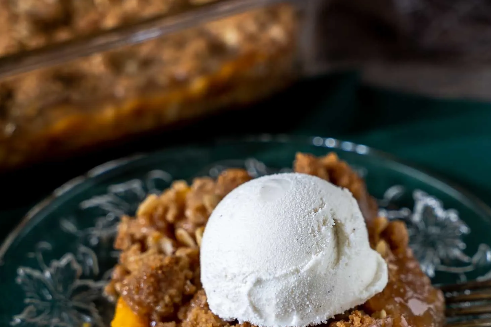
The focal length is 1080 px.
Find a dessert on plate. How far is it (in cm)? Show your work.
Position in the image: (271, 303)
Endpoints: (107, 288), (442, 322)
Span in the image = √((442 - 107)² + (322 - 288)²) = 337 px
Real span ≈ 10.7 cm
Distance = focal length × real span / span in the image = 1080 × 10.7 / 337 = 34.3 cm
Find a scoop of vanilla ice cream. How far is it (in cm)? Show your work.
Position in the image: (288, 252)
Endpoints: (200, 256), (377, 252)
Span in the image = √((377 - 200)² + (256 - 252)²) = 177 px
Real span ≈ 5.6 cm
Distance = focal length × real span / span in the image = 1080 × 5.6 / 177 = 34.2 cm
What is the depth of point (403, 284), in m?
0.356
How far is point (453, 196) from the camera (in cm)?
42.0
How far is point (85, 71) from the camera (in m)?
0.453
